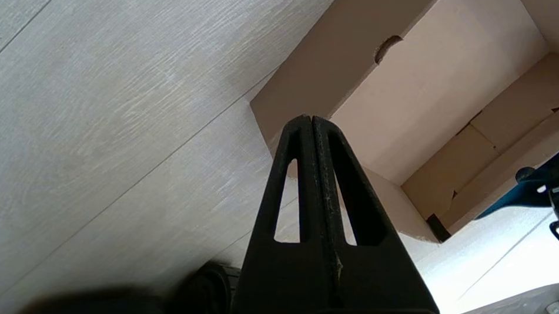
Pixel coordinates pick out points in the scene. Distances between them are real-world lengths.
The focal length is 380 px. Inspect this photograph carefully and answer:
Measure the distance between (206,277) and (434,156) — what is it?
38.3cm

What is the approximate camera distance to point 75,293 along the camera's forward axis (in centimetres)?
55.0

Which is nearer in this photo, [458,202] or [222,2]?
[222,2]

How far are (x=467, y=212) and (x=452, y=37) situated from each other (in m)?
0.227

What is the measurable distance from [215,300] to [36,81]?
368 mm

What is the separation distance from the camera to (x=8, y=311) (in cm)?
53.7

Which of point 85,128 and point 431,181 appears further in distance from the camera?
point 431,181

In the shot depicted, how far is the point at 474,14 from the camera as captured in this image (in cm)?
43.5

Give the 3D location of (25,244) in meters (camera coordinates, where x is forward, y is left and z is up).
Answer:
(0.471, 0.312, -0.108)

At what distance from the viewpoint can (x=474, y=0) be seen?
424 millimetres

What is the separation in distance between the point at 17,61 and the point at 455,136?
537mm

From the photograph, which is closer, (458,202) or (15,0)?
(15,0)

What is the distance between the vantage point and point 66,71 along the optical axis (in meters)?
0.355

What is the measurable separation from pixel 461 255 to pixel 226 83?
66.2 cm

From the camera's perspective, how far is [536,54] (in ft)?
1.623

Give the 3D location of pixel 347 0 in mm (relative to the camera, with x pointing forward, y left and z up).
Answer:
(366, -66, 152)

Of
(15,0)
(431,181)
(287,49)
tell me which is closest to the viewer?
(15,0)

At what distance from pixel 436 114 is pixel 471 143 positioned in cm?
6.7

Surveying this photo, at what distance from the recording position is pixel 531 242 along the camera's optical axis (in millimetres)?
872

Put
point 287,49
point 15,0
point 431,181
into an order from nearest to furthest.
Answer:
1. point 15,0
2. point 287,49
3. point 431,181

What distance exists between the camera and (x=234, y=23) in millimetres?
370

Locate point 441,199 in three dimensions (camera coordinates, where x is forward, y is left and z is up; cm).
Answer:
(53.9, -22.6, -6.0)

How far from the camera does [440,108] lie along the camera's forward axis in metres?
0.513
